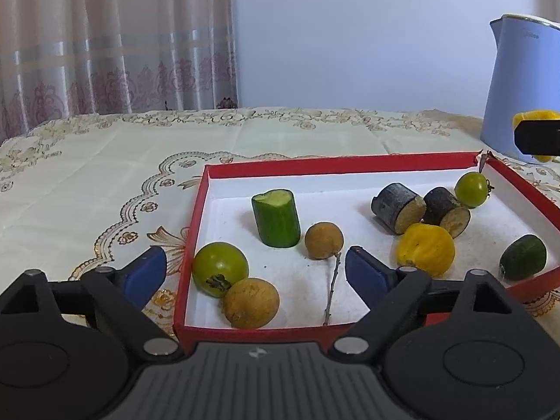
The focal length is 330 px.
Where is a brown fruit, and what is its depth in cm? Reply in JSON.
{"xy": [250, 304], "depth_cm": 16.2}
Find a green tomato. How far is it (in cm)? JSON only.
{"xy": [219, 265], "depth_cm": 18.2}
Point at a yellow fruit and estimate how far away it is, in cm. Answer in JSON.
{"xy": [427, 247], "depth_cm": 19.8}
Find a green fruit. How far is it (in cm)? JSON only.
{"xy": [523, 259], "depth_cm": 16.8}
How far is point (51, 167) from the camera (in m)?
0.398
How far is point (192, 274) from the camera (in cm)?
18.8
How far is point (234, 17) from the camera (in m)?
1.236
